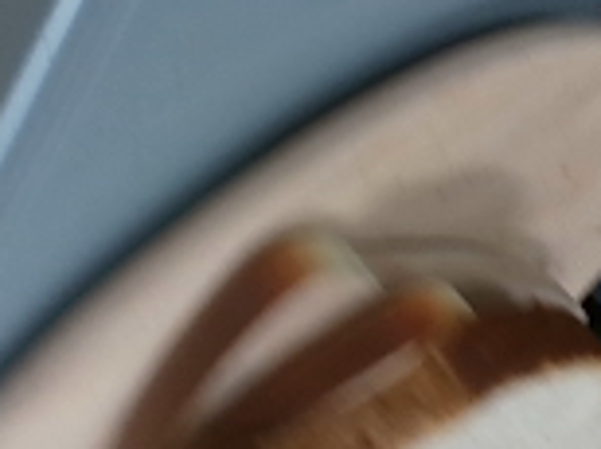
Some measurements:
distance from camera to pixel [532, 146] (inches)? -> Approximately 10.0 in.
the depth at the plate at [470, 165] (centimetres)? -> 24.5 cm or so.
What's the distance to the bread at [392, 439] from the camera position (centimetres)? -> It's about 21.0 cm away.
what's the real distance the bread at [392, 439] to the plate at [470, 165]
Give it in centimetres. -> Straight line: 6.2 cm.
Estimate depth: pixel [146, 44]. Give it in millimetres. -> Roughly 202 mm.
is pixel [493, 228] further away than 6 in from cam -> Yes
